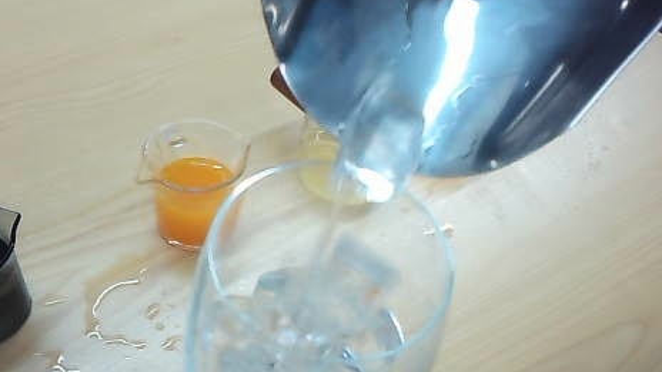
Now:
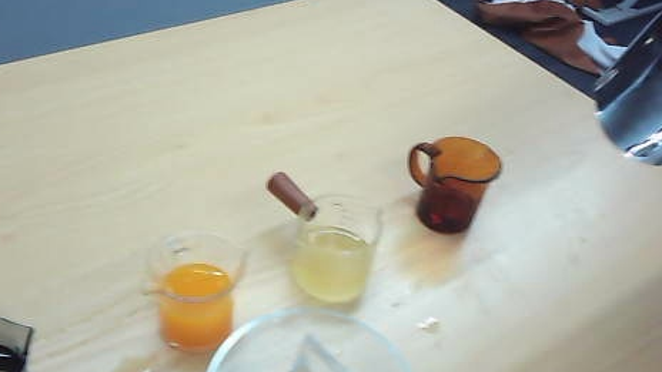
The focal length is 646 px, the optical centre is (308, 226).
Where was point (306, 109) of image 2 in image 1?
hidden
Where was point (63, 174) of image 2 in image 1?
[52, 65]
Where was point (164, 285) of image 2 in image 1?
[162, 176]
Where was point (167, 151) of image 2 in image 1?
[164, 45]
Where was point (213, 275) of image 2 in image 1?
[213, 168]
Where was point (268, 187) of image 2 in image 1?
[272, 83]
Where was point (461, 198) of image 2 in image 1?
hidden
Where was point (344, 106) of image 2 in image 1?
hidden
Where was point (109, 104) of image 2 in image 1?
out of view
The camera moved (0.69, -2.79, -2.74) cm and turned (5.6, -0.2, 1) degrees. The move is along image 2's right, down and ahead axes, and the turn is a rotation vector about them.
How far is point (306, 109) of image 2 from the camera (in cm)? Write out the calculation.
In image 1: hidden, so can't triangulate
Depth by eye: about 64.7 cm
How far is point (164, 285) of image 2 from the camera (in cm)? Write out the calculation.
In image 1: (162, 176)
Lens distortion: small
With the camera's turn undone = (162, 176) rotated by (-5.6, 0.2, -1) degrees = (164, 242)
Parallax in y = 242 - 285 = -43 px
Pixels from centre = 242 - 226 = 16 px
Depth = (focal length * move down - pixels from centre * move ahead) / parallax = (646 * (-2.79) - 16 * (-2.74)) / (-43) = (-1802.34 - (-43.84)) / (-43) = -1758.5 / (-43) = 40.9 cm
